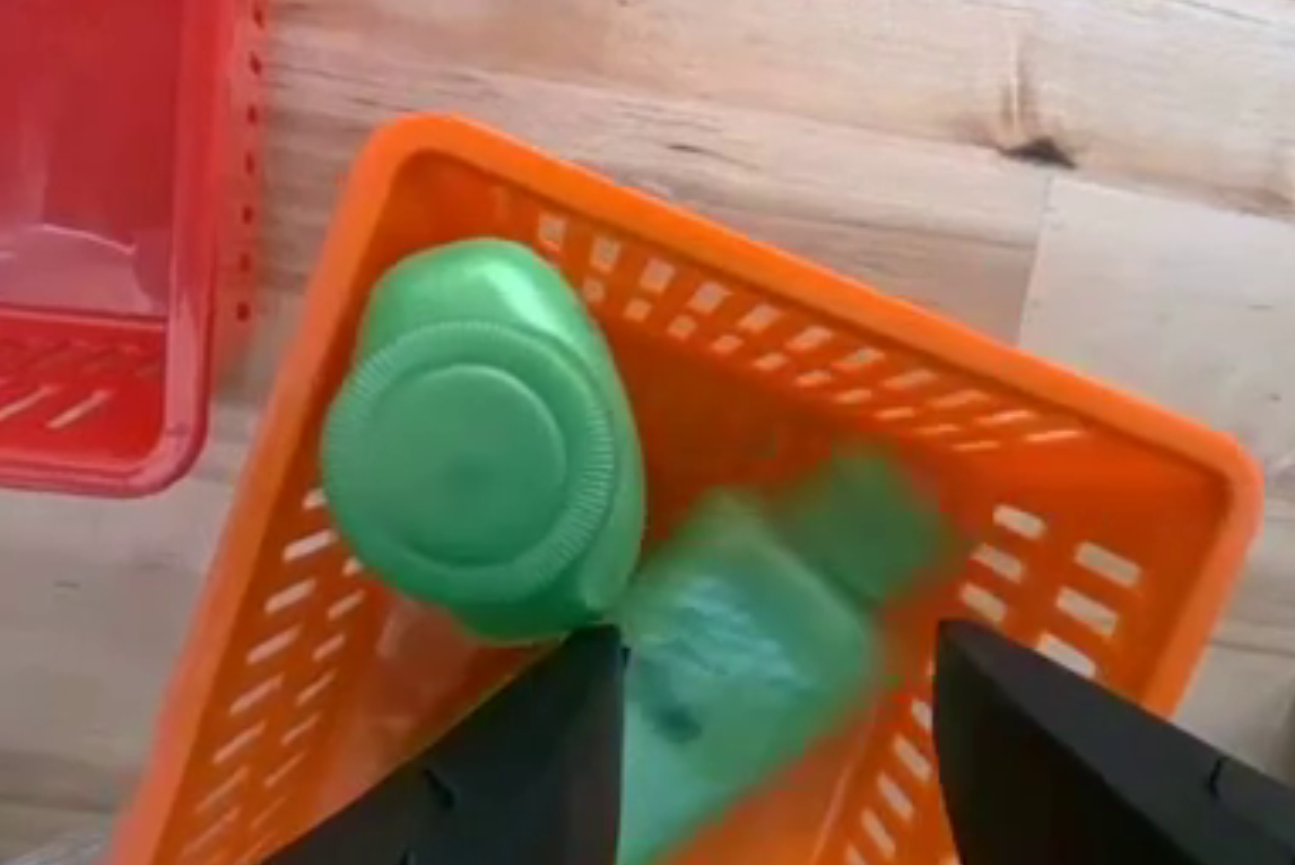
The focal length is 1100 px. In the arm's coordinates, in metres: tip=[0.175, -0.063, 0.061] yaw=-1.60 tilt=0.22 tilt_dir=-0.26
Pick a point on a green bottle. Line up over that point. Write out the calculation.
Green bottle: pixel (747, 619)
Where the gripper would land: (741, 544)
Gap right in the image ≈ 0.000 m
Gap up in the image ≈ -0.011 m
Image right, in the arm's axes = (cos(yaw), sin(yaw)) = (cos(-1.60), sin(-1.60)) = (-0.029, -1.000)
Image up, in the arm's axes = (-sin(yaw), cos(yaw)) = (1.000, -0.029)
Move = gap right · image right + gap up · image up = 0.000 · (-0.029, -1.000) + (-0.011) · (1.000, -0.029) = (-0.011, 0.000) m
Target = tip + move = (0.175, -0.063) + (-0.011, 0.000) = (0.164, -0.063) m
Length of the move = √((-0.011)² + 0.000²) = 0.011 m
Already lined up (within 0.02 m)? 0.011 < 0.02, so yes
